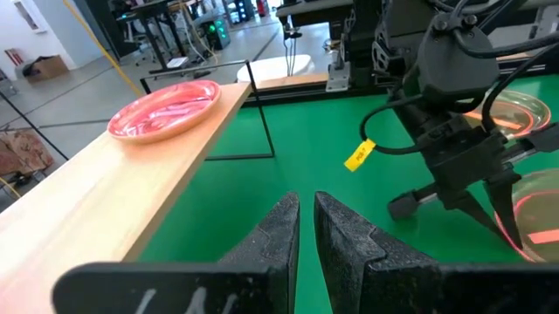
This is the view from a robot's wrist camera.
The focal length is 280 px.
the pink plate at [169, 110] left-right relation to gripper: left
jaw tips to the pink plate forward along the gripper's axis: 0.301m
